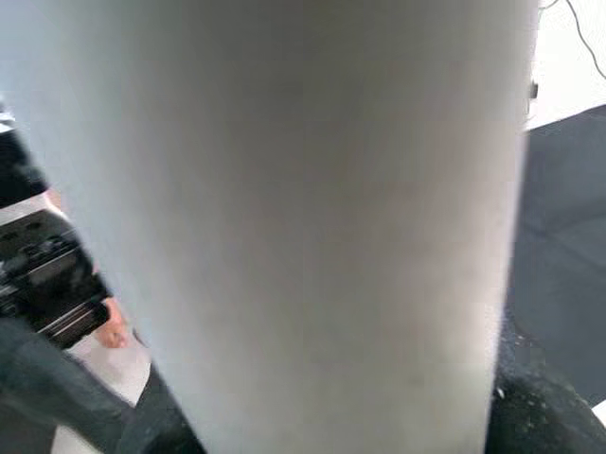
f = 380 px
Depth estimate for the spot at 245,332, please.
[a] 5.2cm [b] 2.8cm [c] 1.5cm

a

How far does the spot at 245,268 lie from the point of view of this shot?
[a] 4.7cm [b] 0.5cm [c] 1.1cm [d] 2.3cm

a

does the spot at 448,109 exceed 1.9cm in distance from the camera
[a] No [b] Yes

b

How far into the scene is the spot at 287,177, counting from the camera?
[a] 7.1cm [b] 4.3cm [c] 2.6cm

b

